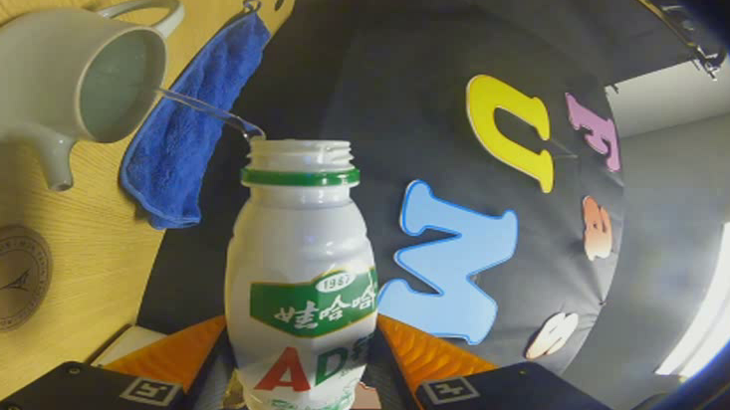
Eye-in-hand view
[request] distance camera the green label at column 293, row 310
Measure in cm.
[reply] 9.1 cm.
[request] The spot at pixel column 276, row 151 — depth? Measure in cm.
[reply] 9.1 cm.
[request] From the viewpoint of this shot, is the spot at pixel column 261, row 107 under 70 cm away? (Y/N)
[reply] Y.
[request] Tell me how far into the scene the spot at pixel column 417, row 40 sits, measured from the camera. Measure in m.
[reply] 0.522 m.
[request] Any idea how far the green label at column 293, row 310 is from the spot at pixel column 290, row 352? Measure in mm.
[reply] 22 mm.
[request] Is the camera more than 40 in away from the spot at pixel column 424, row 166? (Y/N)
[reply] N.
